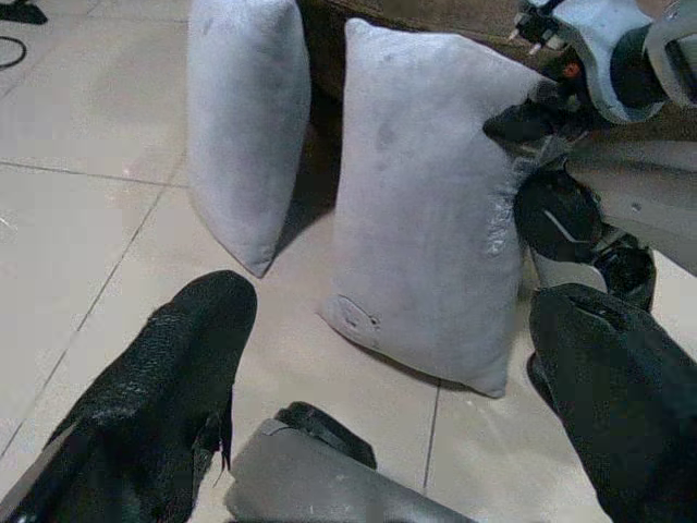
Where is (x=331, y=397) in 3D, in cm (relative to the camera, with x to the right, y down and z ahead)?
(-3.4, 19.6, 63.6)

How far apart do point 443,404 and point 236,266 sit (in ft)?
1.312

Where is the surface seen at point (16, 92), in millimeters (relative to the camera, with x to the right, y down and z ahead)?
(-842, -417, 1093)

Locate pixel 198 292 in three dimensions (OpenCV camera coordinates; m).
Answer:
(-0.030, 0.006, 0.083)

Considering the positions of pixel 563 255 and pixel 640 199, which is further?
pixel 563 255

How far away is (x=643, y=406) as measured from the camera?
0.226ft

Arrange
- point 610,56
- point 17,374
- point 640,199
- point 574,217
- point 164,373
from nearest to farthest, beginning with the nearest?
point 164,373 → point 610,56 → point 640,199 → point 574,217 → point 17,374

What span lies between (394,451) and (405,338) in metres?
0.167

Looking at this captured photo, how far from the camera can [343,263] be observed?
1.846ft

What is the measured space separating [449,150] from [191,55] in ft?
1.367

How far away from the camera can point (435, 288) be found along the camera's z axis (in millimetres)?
487

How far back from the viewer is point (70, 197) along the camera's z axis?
2.877 ft

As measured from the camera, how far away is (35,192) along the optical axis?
0.896 m

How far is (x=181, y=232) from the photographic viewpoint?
80.2 centimetres

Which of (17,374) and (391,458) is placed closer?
(391,458)

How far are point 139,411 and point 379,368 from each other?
0.616 meters

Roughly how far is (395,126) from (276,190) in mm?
281

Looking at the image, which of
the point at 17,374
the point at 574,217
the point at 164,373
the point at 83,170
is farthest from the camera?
the point at 83,170

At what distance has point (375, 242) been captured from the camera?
1.634 ft

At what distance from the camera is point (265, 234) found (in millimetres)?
707

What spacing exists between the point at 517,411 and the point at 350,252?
327 millimetres

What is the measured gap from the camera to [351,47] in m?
0.481

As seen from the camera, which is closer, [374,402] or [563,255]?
[563,255]
